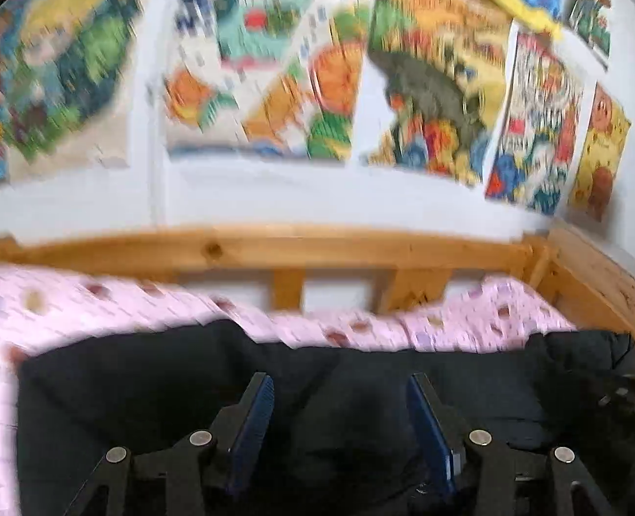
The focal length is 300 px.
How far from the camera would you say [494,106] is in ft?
1.378

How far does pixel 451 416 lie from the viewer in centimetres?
7.4

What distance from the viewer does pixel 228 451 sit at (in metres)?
0.064

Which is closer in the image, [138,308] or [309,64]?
[138,308]

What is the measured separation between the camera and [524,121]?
1.449ft

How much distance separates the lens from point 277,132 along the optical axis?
39.0 centimetres

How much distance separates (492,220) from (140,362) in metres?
0.616

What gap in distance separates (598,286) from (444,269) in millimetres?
344

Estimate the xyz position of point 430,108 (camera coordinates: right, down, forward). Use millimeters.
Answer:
(169, -242, 410)

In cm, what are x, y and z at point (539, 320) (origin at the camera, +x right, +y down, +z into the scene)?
(26.6, 6.6, 28.7)

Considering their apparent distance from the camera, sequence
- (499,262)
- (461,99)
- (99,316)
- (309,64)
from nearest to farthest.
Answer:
(99,316) → (309,64) → (461,99) → (499,262)

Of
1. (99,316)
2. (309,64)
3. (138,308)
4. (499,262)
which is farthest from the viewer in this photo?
(499,262)

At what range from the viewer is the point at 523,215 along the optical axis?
1.797 ft

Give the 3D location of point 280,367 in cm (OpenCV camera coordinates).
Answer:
(-2.2, 6.1, 16.2)

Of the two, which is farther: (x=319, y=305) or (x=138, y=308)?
(x=319, y=305)

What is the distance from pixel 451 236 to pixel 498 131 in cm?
22.6

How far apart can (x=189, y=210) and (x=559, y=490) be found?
46.3cm

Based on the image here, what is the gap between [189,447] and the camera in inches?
2.47

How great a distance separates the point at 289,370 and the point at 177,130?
35.4cm

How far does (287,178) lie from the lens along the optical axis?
1.391 ft

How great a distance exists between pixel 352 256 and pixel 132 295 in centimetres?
31.1

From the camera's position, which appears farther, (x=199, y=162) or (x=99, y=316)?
(x=199, y=162)

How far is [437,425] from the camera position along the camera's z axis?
0.071 metres
